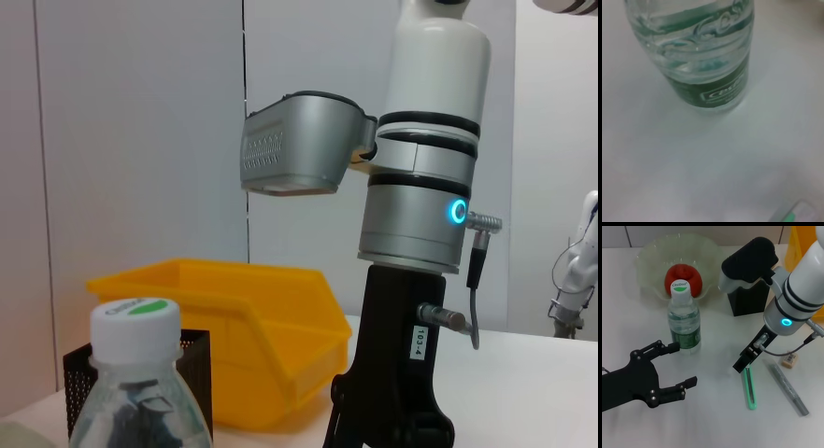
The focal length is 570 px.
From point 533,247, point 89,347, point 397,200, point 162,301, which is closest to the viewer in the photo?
point 162,301

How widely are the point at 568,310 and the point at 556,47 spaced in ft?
3.57

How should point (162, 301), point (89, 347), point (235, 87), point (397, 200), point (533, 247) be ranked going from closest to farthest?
1. point (162, 301)
2. point (397, 200)
3. point (89, 347)
4. point (235, 87)
5. point (533, 247)

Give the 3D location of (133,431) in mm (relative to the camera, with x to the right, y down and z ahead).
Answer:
(-56, 73, 204)

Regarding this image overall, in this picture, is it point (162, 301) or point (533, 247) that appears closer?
point (162, 301)

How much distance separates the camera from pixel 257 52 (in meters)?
0.91

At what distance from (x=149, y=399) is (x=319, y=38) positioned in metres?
0.75

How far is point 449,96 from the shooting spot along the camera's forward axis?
0.33 m

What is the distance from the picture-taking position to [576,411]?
1.736 feet

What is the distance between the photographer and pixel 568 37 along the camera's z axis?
7.466 ft

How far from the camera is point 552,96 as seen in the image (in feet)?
7.63

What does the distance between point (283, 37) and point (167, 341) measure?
2.482 ft

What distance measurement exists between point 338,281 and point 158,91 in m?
0.39

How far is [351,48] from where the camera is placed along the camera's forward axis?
852 millimetres

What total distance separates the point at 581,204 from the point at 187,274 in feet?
6.90

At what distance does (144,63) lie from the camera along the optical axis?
0.70 meters

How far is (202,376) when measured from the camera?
0.40m

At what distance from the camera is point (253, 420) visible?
481mm

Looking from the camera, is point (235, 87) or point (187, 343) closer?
point (187, 343)

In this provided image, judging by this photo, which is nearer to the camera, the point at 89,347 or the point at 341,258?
the point at 89,347

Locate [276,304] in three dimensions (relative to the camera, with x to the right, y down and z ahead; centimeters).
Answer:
(-1.7, 8.3, 59.9)

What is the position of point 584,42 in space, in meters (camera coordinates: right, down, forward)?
(1.140, -0.722, 2.246)

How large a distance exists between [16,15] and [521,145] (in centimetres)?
223.6
